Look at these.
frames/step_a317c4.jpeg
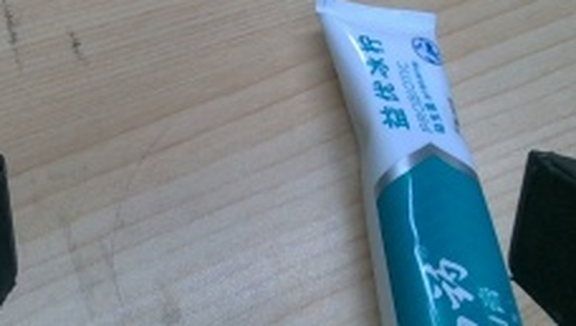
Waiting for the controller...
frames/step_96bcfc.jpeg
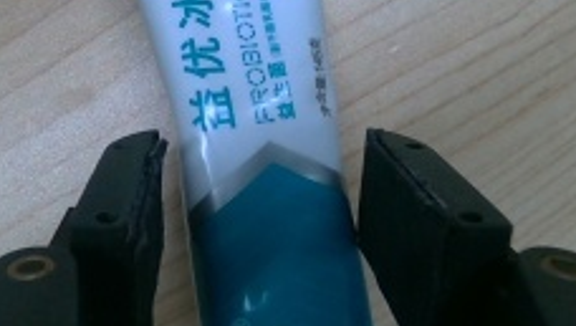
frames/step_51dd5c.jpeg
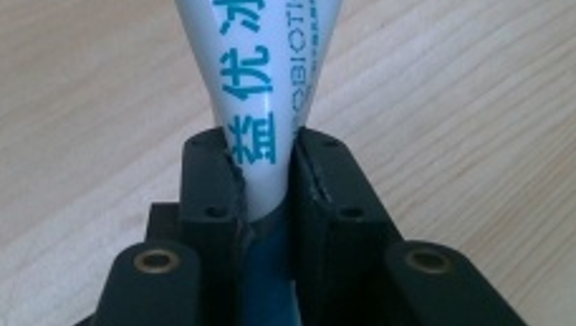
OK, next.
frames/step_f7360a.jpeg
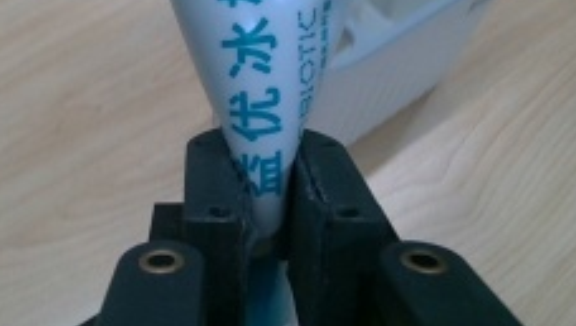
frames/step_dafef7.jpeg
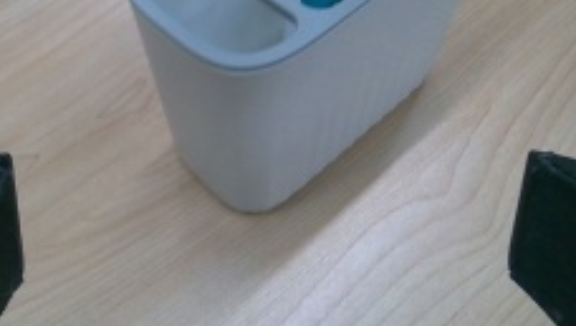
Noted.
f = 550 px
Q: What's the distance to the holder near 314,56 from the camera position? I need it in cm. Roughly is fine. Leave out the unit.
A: 18
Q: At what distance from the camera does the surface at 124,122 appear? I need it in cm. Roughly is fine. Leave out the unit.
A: 29
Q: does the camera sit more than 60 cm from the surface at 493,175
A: No
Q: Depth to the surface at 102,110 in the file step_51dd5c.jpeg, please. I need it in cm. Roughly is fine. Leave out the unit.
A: 21
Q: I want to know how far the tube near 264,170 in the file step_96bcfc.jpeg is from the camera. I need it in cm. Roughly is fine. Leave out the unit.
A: 9
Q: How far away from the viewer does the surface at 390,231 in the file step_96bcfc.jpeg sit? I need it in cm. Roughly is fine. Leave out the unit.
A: 9
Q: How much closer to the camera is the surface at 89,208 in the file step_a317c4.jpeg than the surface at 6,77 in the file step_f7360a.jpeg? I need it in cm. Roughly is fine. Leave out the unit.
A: 17
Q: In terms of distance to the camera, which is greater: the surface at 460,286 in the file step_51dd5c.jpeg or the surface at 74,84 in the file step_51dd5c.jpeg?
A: surface at 74,84 in the file step_51dd5c.jpeg
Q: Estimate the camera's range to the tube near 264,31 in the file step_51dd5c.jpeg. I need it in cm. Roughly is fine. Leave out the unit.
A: 8
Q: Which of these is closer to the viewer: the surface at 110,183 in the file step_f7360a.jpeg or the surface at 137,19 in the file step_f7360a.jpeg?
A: surface at 110,183 in the file step_f7360a.jpeg
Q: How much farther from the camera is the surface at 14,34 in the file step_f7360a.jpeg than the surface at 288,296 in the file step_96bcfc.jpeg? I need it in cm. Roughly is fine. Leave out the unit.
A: 26
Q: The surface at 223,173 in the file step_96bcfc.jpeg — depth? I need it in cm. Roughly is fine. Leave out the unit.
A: 9
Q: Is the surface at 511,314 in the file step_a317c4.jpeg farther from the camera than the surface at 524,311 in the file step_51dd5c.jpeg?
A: No
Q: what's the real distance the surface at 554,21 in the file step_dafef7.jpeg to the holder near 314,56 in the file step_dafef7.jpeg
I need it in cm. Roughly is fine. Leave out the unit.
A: 22
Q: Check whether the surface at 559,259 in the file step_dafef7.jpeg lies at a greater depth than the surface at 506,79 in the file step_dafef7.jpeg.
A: No
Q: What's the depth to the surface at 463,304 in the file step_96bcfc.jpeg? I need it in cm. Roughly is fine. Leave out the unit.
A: 8
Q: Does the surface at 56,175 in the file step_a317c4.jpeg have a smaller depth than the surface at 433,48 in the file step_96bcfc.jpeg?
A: No
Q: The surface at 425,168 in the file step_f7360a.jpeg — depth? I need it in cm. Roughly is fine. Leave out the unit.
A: 34
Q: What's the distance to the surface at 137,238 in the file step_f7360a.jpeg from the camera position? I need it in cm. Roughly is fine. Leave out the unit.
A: 30
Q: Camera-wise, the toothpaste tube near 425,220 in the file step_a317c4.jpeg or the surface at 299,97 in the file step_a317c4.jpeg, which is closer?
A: toothpaste tube near 425,220 in the file step_a317c4.jpeg
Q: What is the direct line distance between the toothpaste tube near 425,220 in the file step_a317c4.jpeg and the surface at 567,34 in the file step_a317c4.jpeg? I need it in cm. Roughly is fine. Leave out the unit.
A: 11
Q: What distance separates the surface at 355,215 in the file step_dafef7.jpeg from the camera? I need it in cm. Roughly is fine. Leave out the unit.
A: 27
